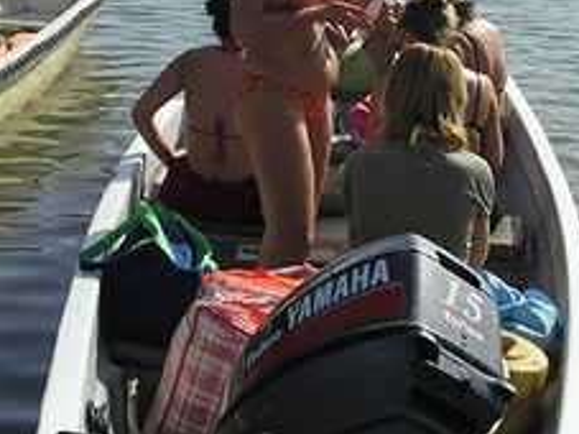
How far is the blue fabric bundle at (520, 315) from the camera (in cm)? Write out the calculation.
Edge pixels: (480, 278), (560, 318)
Real size ≈ 26.5 cm
Apparent size = √((560 - 480)² + (318 - 278)²) = 89 px
Focal length ≈ 1320 px
Distance = focal length · real size / apparent size = 1320 · 26.5 / 89 = 393.0 cm
